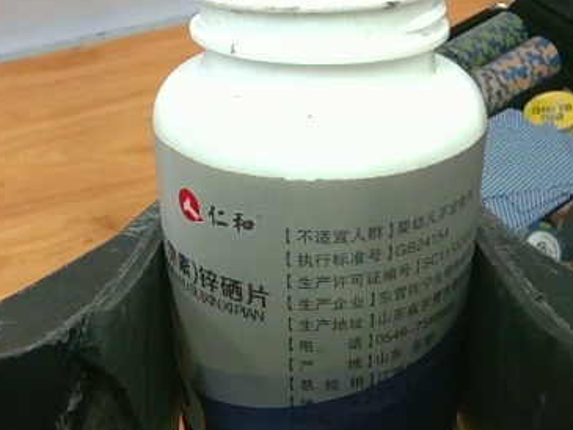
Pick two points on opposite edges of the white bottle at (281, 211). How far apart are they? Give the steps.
True span ≈ 4.6 cm
Endpoints: (159, 211), (478, 211)
Span in pixels = 478 − 159 = 319 px
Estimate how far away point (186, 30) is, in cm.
70.9
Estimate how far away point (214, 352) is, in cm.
9.9
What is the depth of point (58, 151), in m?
0.601
